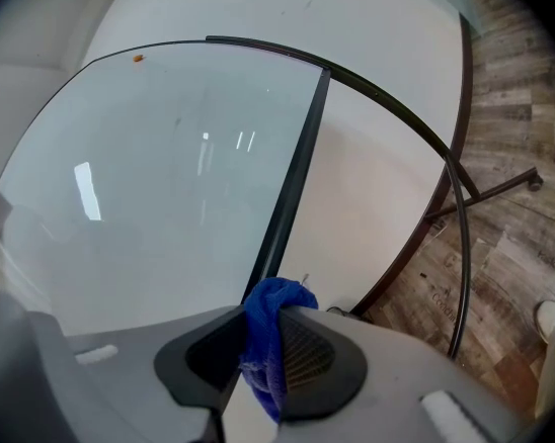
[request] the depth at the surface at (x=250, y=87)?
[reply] Somewhere near 18.9 cm.
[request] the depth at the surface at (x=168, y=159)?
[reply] Somewhere near 13.1 cm.
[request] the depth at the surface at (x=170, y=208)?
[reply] Somewhere near 12.2 cm.
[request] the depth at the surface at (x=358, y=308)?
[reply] Somewhere near 82.0 cm.
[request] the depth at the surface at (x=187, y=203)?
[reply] Somewhere near 12.6 cm.
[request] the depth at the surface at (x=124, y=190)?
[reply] Somewhere near 11.1 cm.
